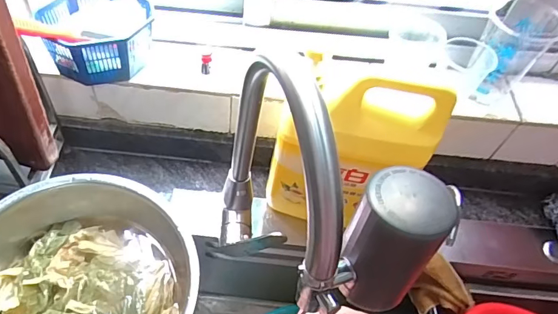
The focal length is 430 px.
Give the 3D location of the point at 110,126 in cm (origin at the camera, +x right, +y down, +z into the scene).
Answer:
(-26.4, -4.7, 64.7)

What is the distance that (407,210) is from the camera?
28.6cm

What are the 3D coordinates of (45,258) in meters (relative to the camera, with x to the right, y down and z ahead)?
(-0.300, 0.129, 0.508)

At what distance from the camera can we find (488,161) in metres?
0.686

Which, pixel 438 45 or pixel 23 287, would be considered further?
pixel 438 45

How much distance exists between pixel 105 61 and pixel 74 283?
0.941 feet

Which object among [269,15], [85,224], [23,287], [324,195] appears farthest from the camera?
[269,15]

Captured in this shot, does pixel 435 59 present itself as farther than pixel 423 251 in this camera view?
Yes

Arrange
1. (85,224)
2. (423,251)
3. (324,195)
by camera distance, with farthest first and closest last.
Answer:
1. (85,224)
2. (423,251)
3. (324,195)

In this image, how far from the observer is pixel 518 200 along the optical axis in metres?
0.713

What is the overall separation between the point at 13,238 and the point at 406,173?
524mm

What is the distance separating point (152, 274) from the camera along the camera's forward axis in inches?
20.31

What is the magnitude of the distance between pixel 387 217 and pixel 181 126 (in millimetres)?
435

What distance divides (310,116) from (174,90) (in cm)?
36.9

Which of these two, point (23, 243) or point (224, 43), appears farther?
point (224, 43)

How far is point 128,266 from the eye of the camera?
1.708 feet

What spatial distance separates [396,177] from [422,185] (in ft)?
0.057

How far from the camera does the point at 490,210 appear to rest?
69.7 cm

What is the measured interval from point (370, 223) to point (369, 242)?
0.062ft

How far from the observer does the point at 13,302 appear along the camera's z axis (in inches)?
18.82

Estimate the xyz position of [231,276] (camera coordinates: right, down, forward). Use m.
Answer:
(-0.090, 0.222, 0.773)

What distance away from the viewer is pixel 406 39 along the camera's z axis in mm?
600

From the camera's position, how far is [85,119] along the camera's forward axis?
0.641 meters
